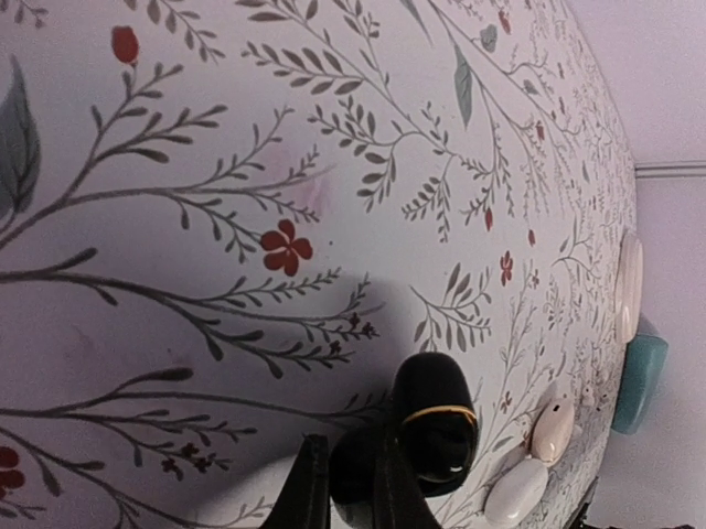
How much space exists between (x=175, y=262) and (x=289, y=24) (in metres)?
0.072

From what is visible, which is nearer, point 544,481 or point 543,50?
point 544,481

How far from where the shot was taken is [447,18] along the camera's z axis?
0.470 ft

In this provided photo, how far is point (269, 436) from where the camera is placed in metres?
0.092

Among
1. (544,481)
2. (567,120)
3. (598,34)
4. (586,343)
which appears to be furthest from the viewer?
(598,34)

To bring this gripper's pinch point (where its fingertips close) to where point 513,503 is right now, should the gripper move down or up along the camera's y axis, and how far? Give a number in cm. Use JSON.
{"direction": "down", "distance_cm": 9.2}

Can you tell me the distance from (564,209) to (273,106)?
0.239m

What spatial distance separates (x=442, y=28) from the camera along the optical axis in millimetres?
140

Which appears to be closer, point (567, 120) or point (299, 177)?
point (299, 177)

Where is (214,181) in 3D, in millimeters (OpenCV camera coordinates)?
(-31, -18, 81)

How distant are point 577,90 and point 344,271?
34.0cm

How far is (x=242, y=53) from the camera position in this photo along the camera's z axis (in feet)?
0.271

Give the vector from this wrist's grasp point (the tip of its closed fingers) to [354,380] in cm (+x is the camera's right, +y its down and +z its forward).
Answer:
(0.1, -1.4, 1.9)

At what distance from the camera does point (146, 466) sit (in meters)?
0.070

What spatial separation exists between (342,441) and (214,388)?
3.4 centimetres

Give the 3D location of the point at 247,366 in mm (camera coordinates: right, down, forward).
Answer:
(-25, 26, 88)

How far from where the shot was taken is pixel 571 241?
26.5 cm

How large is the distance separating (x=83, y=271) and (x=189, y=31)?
0.060 m

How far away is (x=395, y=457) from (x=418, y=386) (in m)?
0.024

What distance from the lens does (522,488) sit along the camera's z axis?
0.181m

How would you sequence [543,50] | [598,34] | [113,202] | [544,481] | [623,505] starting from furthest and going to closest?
[623,505]
[598,34]
[543,50]
[544,481]
[113,202]

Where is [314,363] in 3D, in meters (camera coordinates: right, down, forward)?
(-0.010, 0.029, 0.102)

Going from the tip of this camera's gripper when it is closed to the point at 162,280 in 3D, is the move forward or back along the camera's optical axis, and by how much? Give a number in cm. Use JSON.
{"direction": "back", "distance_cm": 2.0}

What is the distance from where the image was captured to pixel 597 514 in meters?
0.630

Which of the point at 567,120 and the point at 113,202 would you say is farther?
the point at 567,120

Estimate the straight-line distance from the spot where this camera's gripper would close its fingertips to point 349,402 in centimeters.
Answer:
1.9

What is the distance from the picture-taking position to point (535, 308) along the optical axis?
21.2 cm
